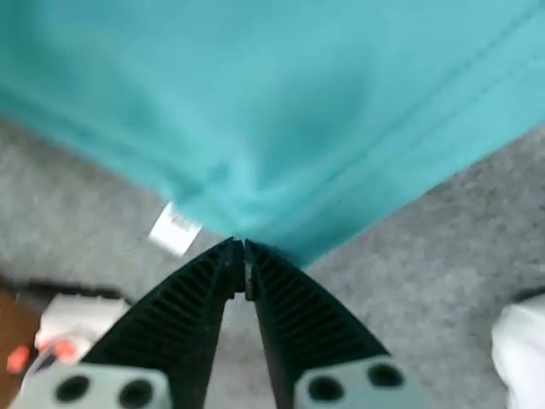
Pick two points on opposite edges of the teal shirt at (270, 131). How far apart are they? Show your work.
Real span ≈ 16.9 cm
Endpoints: (39, 131), (524, 131)
Span in the image = 524 - 39 = 485 px
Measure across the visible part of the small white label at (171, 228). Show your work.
Real span ≈ 1.9 cm
Endpoints: (158, 219), (192, 242)
Span in the image = √((192 - 158)² + (242 - 219)²) = 41 px
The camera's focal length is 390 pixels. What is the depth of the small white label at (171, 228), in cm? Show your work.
Distance = focal length × real span / span in the image = 390 × 1.9 / 41 = 18.1 cm
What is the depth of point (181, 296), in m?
0.103
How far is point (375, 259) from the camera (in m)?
0.164
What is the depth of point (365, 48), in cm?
10.5
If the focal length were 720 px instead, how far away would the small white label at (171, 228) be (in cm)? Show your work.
Distance = focal length × real span / span in the image = 720 × 1.9 / 41 = 33.4 cm
